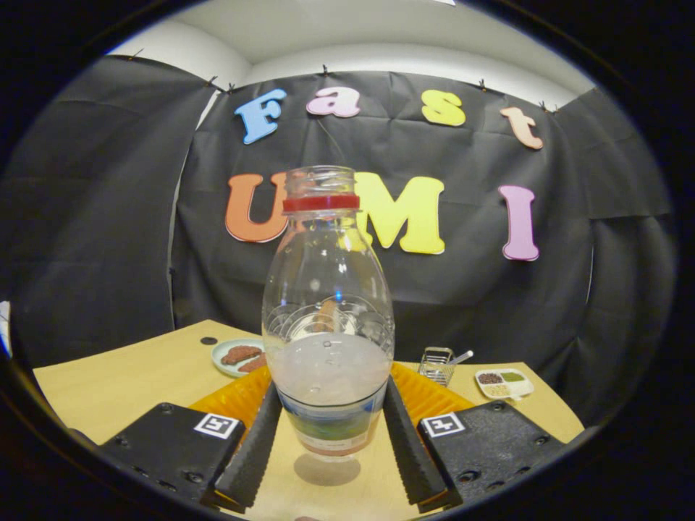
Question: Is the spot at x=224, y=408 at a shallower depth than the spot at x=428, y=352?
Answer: Yes.

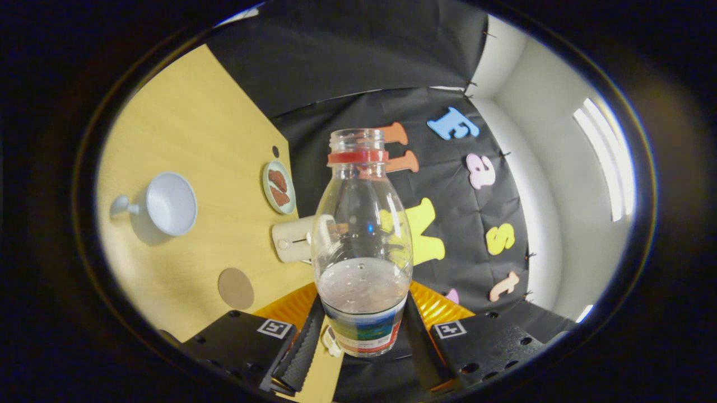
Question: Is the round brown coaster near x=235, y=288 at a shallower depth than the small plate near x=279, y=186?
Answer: Yes.

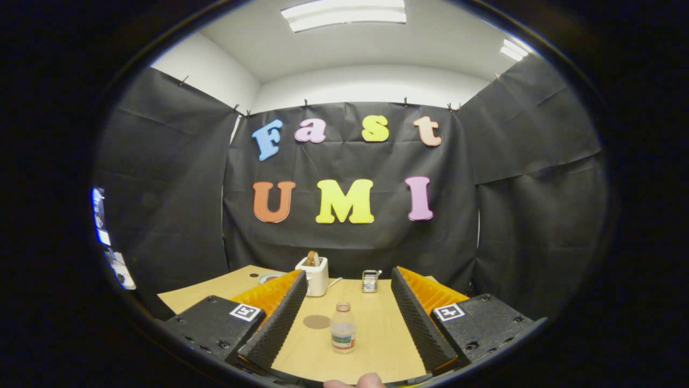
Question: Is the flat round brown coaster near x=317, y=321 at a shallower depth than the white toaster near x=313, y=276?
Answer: Yes.

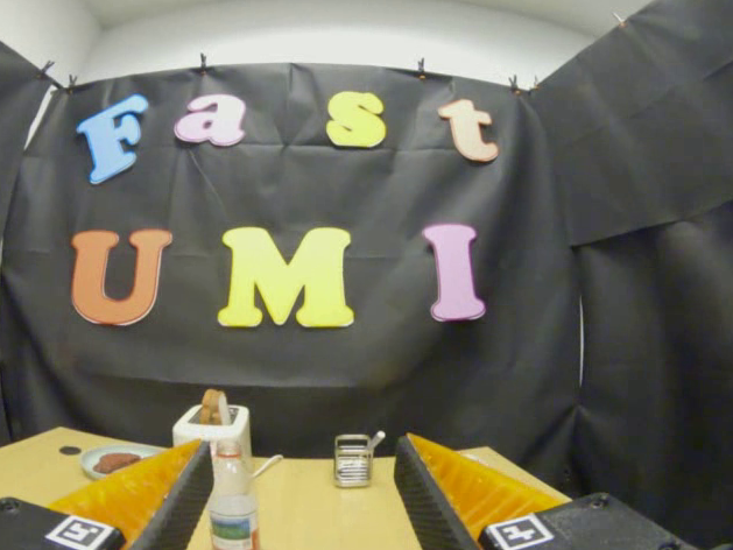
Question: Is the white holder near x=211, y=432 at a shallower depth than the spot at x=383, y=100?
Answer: Yes.

